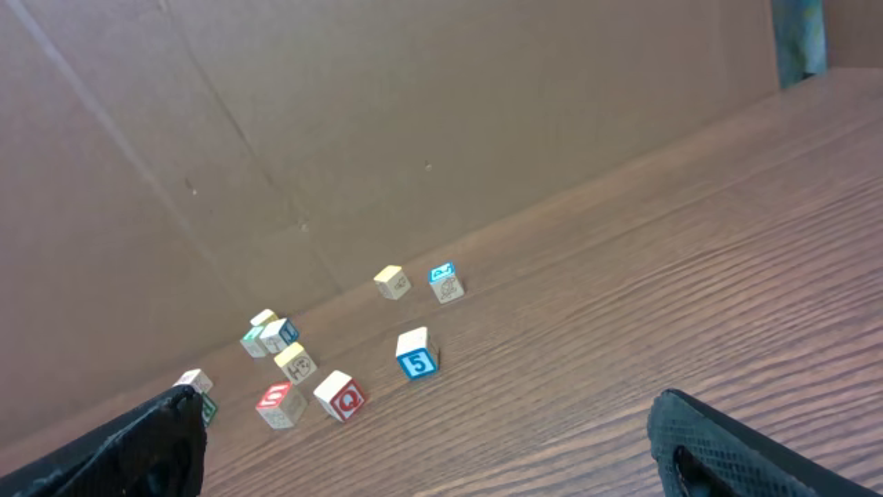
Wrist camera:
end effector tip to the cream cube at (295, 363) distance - 43.4 centimetres
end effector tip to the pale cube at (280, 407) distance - 37.9 centimetres
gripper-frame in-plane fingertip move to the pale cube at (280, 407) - left 15.0 centimetres; down 24.3 centimetres
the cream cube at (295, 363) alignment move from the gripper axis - left 15.7 centimetres; down 24.8 centimetres
